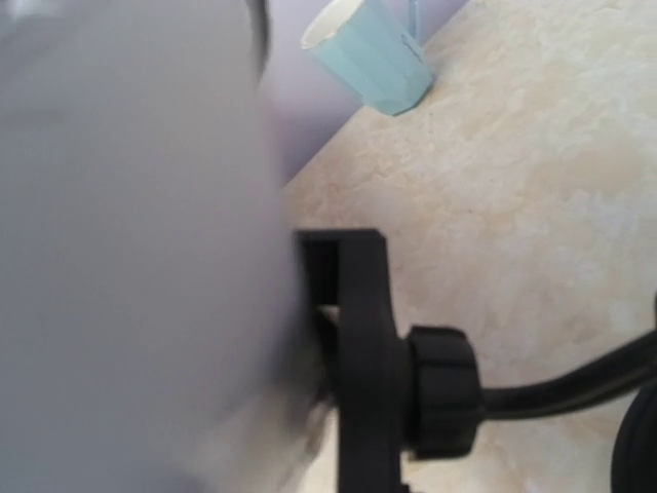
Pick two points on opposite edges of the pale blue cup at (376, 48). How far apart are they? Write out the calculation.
Physical span ≈ 7.5 cm
Edge pixels: (344, 85), (400, 23)
Apparent span = √((400 − 344)² + (85 − 23)²) = 84 px
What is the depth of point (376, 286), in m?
0.11
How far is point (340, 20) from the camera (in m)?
0.47
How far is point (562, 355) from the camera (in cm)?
24.9
